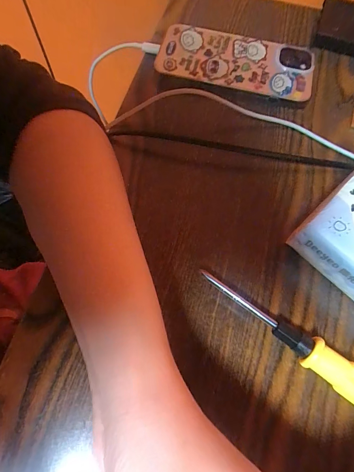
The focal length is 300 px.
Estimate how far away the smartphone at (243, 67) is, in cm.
26.4
